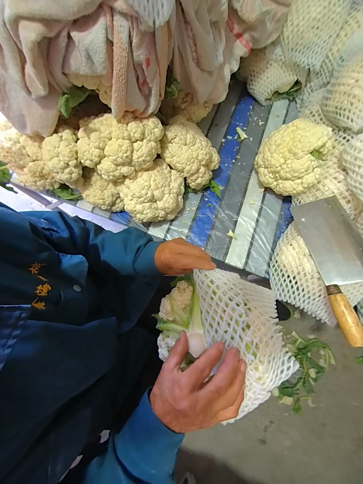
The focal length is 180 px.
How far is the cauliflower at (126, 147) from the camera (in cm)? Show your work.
Opposite edges: (77, 147), (160, 147)
Actual span ≈ 17.0 cm
Span in the image = 160 - 77 = 83 px
Depth = focal length × actual span / span in the image = 180 × 17.0 / 83 = 36.9 cm
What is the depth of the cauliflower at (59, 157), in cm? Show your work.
Opposite edges: (61, 127), (72, 188)
Actual span ≈ 13.3 cm
Span in the image = √((72 - 61)² + (188 - 127)²) = 62 px
Depth = focal length × actual span / span in the image = 180 × 13.3 / 62 = 38.6 cm
